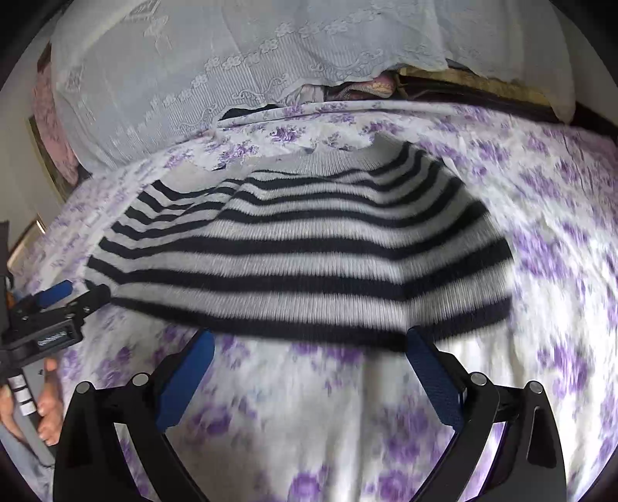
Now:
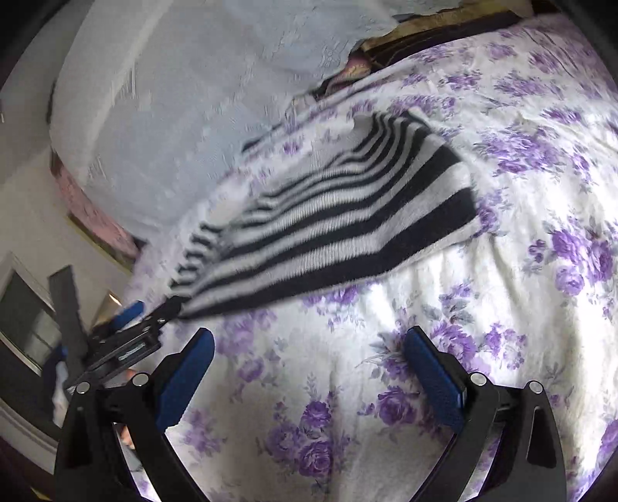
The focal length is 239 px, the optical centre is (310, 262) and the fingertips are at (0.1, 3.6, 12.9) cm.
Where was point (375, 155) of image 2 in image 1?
[399, 192]
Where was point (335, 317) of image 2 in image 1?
[334, 378]
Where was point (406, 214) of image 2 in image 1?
[445, 296]
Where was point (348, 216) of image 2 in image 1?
[374, 264]
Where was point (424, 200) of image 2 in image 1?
[469, 291]
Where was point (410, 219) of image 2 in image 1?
[450, 305]
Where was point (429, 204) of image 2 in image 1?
[473, 297]
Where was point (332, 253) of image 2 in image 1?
[354, 310]
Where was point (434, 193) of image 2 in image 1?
[481, 288]
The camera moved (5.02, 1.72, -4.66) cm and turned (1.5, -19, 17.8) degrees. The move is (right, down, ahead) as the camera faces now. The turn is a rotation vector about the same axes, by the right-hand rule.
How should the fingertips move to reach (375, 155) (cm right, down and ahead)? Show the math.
Match in image 1: (399, 192)
Lens distortion: significant, but it mostly cancels in the depth
Corrected for the turn = (399, 192) rotated by (-1.5, 19, -17.8) degrees = (471, 145)
Shift in x = 471 - 375 = 96 px
Pixels from centre = 471 - 310 = 161 px
Depth = (focal length * move right - pixels from centre * move ahead) / shift = (239 * 5.02 - 161 * (-4.66)) / 96 = (1199.78 - (-750.26)) / 96 = 1950.04 / 96 = 20.3 cm
Right of the camera ~ 6.1 cm
Down from the camera ~ -10.1 cm
Offset = (right, down, depth) - fingertips = (6.1, -10.1, 20.3) - (0.1, 3.6, 12.9) = (6.0, -13.7, 7.4) cm
Between the fingers? no
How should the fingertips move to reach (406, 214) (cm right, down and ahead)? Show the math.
Match in image 1: (445, 296)
Lens distortion: too large to triangulate
Depth ~ 12.6 cm
Right of the camera ~ 5.4 cm
Down from the camera ~ -2.8 cm
Offset = (right, down, depth) - fingertips = (5.4, -2.8, 12.6) - (0.1, 3.6, 12.9) = (5.3, -6.4, -0.3) cm
Between the fingers? no
